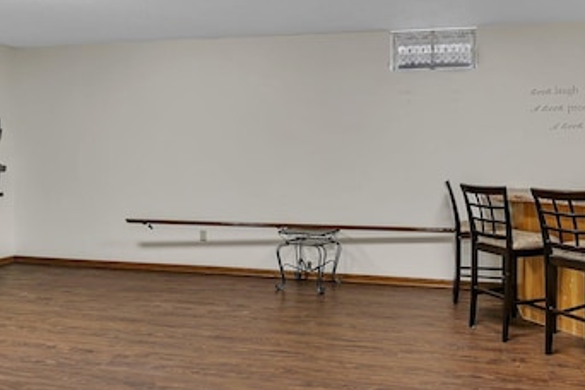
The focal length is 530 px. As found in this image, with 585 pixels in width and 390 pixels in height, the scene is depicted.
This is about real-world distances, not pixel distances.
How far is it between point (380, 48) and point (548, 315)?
306 centimetres

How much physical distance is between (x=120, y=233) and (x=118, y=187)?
514 mm

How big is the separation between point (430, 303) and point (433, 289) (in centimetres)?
51

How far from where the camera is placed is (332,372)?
308cm

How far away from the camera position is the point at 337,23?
4905mm

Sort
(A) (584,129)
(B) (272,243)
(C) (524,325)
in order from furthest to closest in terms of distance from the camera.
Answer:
(B) (272,243) > (A) (584,129) > (C) (524,325)

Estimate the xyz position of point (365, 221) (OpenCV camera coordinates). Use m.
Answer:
(0.75, 0.26, 5.29)

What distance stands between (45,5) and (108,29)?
2.74 feet

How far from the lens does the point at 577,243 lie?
298 centimetres

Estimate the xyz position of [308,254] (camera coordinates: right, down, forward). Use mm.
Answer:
(192, 601, 5541)

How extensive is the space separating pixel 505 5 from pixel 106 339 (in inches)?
155

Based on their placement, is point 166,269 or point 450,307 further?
point 166,269

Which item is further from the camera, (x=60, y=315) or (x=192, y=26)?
(x=192, y=26)

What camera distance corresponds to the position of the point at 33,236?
6.56 m

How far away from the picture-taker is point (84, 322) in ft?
13.7

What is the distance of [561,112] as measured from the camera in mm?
4635

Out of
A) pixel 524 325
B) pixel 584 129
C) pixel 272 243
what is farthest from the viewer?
pixel 272 243

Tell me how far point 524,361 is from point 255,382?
159 centimetres

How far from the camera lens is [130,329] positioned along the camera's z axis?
3.99m

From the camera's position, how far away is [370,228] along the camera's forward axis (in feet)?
16.8

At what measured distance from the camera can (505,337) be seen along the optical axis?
345 cm

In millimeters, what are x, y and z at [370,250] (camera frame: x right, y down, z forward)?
(799, 552, 5306)

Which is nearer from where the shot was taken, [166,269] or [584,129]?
[584,129]
